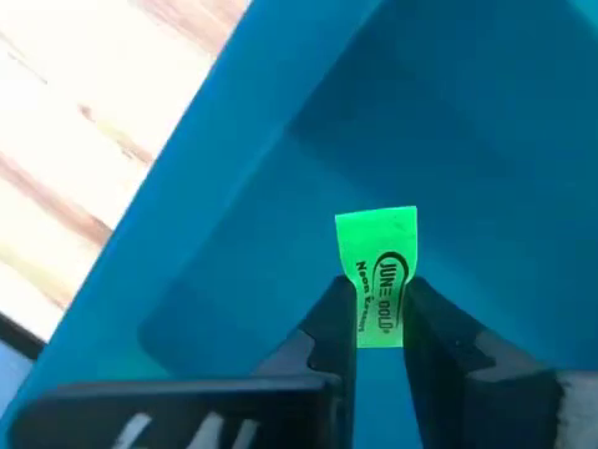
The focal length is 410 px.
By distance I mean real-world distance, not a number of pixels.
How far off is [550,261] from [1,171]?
0.771 feet

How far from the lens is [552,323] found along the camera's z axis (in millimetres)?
153

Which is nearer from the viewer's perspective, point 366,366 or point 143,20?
point 143,20

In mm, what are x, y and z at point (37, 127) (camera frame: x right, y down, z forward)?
(-107, -40, 179)

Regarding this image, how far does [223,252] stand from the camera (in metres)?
0.181

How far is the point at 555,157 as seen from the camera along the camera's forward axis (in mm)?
129

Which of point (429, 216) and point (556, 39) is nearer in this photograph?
point (556, 39)

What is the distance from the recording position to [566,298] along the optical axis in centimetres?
14.8

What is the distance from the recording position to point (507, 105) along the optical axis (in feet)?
0.416

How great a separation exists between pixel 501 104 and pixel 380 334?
0.086 m

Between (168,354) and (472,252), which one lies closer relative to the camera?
(472,252)

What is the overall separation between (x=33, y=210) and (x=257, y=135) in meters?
0.121

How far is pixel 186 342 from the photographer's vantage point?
0.208 metres

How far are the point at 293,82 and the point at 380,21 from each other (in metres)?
0.034

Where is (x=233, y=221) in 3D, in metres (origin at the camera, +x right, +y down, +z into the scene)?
(-0.027, -0.001, 0.173)

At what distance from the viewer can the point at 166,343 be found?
0.211m

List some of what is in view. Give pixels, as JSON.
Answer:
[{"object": "bright green eraser", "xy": [376, 255]}]

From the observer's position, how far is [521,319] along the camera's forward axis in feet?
0.514
